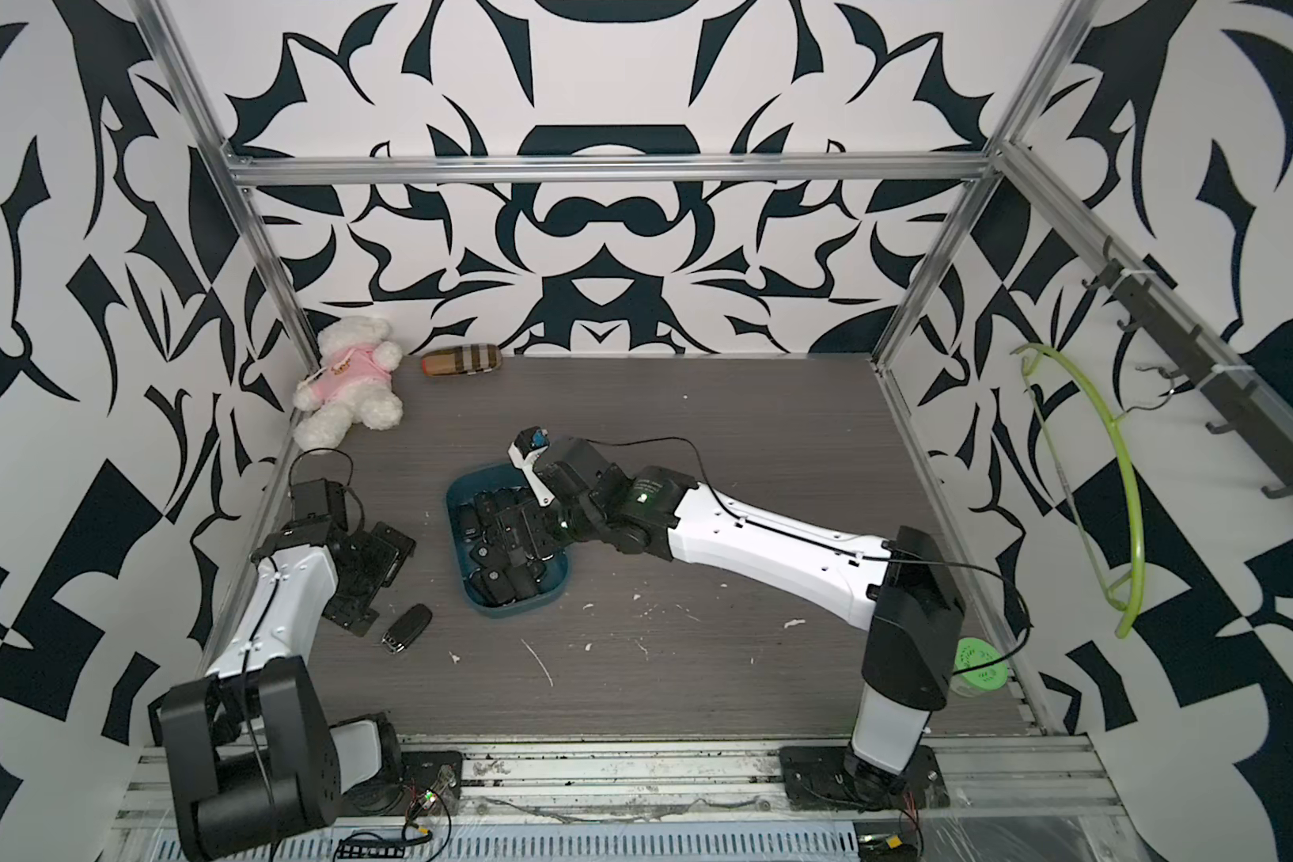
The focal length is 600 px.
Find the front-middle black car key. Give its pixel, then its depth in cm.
(470, 522), 96.2 cm
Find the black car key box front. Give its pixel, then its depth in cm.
(487, 586), 89.1 cm
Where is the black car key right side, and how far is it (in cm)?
(544, 544), 69.7 cm
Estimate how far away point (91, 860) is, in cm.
69.8
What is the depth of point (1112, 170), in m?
0.75
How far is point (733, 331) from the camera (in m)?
1.22
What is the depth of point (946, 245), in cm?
103.6
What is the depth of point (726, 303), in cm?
117.3
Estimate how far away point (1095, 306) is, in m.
0.77
